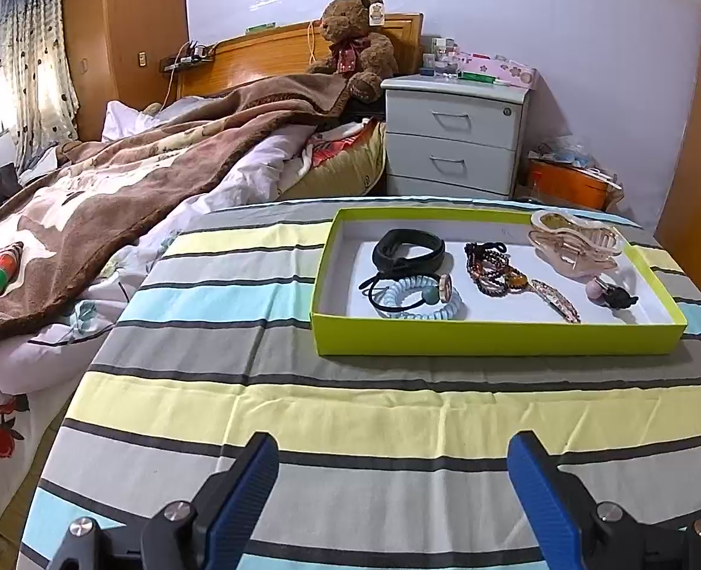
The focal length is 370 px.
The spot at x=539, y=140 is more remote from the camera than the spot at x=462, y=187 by 171 mm.
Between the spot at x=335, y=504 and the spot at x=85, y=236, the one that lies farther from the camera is the spot at x=85, y=236.
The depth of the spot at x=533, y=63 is 1062 mm.
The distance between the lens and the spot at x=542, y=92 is 1104 mm.
